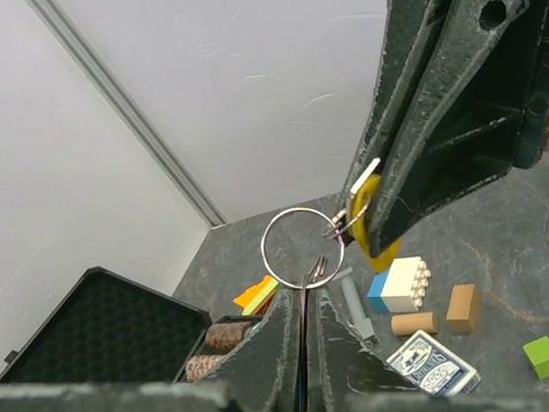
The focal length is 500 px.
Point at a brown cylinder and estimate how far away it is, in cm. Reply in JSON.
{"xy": [407, 323], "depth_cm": 57.9}
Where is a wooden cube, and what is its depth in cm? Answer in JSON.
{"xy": [466, 294], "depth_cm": 56.7}
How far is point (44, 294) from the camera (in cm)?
75.8
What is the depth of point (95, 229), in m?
0.86
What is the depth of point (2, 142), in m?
0.75
